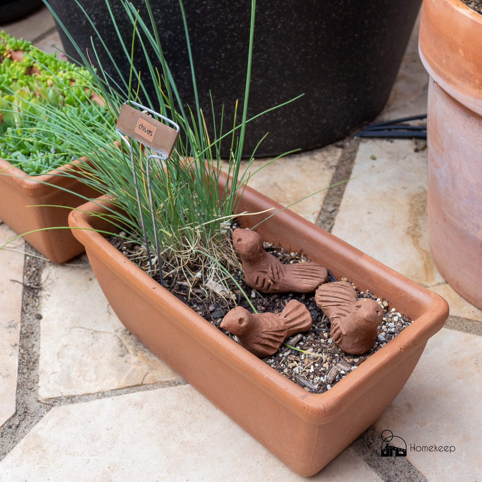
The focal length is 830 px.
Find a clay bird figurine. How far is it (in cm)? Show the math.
Pixel: (273, 268)
Opposite edges: (233, 243), (315, 288)
Size in the image = √((315 - 233)² + (288 - 243)²) = 94 px
Actual size ≈ 9.3 cm
Depth = focal length · actual size / size in the image = 830 · 9.3 / 94 = 82.1 cm
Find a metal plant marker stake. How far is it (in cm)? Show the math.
Pixel: (154, 142)
Opposite edges: (142, 104), (162, 285)
Size in the image = √((162 - 142)² + (285 - 104)²) = 182 px
Actual size ≈ 15.9 cm
Depth = focal length · actual size / size in the image = 830 · 15.9 / 182 = 72.5 cm
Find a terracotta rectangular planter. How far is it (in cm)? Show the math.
Pixel: (248, 375)
Opposite edges: (69, 222), (401, 384)
Size in the image = √((401 - 69)² + (384 - 222)²) = 369 px
Actual size ≈ 34.4 cm
Depth = focal length · actual size / size in the image = 830 · 34.4 / 369 = 77.4 cm
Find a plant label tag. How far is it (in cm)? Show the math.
Pixel: (147, 130)
Opposite edges: (119, 114), (173, 146)
Size in the image = √((173 - 119)² + (146 - 114)²) = 63 px
Actual size ≈ 5.5 cm
Depth = focal length · actual size / size in the image = 830 · 5.5 / 63 = 72.5 cm
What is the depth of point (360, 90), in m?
1.170
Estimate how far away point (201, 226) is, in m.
0.847
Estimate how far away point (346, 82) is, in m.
1.141
